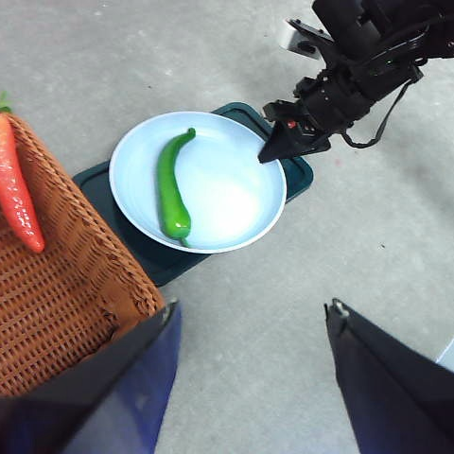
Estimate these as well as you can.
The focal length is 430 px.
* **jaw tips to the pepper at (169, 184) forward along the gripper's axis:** 14.3 inches
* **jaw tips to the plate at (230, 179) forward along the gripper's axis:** 16.1 inches
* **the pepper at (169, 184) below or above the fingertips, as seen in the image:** Above
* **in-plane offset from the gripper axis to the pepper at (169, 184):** Left: 3.9 inches, then down: 2.2 inches
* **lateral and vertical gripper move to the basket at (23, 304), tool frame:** Left: 8.5 inches, then down: 5.3 inches
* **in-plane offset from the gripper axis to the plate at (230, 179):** Left: 1.3 inches, then down: 2.3 inches
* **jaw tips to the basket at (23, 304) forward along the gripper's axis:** 9.3 inches
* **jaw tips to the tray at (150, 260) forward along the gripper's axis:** 11.9 inches
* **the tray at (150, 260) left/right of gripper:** Left
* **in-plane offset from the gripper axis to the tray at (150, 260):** Left: 4.4 inches, then down: 4.8 inches
